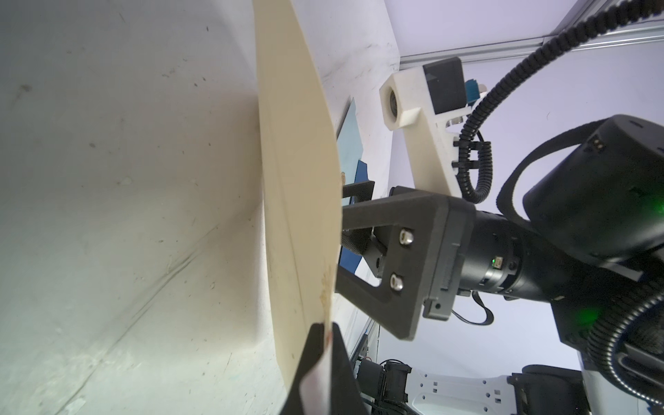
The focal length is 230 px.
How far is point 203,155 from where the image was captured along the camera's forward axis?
148mm

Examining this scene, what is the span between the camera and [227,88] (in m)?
0.160

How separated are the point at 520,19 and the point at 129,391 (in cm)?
83.9

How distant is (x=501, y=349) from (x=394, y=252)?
855mm

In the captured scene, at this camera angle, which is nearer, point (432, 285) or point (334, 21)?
point (432, 285)

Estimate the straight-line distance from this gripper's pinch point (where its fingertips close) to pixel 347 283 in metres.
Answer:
0.029

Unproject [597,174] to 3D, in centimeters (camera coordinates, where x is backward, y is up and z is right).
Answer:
(-11.9, 1.4, 13.9)

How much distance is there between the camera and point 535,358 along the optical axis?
0.664 m

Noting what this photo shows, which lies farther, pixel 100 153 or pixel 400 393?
pixel 400 393

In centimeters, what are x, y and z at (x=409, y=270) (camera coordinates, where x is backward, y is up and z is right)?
(-10.9, -2.9, 3.9)

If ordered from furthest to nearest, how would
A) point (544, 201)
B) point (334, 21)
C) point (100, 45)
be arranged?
1. point (334, 21)
2. point (544, 201)
3. point (100, 45)

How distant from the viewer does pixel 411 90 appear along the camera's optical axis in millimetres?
148

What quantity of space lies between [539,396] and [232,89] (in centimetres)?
49.2

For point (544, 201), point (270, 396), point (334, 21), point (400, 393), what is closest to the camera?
point (544, 201)

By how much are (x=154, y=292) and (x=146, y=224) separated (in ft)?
0.121

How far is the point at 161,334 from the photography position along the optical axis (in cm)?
13.7

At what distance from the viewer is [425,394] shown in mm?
425

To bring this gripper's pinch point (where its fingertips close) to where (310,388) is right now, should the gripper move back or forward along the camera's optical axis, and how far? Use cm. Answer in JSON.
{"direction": "back", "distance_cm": 3.2}

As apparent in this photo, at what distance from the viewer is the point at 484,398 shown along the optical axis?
35.7 centimetres

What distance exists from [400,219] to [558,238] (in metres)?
0.108

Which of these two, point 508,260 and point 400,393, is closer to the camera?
point 508,260

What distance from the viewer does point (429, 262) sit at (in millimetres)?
105

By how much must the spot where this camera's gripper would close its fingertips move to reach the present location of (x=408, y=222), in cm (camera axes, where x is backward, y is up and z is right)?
(-1.2, 4.3, 3.8)

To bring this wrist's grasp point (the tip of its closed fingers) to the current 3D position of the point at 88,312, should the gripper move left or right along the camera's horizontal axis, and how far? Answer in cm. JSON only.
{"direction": "left", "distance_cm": 10.8}

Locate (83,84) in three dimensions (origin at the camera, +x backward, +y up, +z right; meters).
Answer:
(-0.096, 0.046, -0.100)

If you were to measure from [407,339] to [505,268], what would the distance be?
0.092m

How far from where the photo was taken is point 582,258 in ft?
0.440
